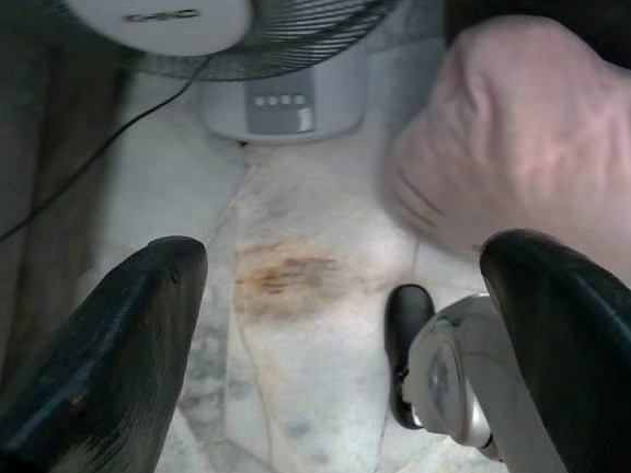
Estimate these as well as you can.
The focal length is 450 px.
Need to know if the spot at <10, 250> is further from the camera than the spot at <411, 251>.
No.
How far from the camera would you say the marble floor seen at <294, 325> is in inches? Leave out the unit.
25.7
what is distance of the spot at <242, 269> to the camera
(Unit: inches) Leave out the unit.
26.1
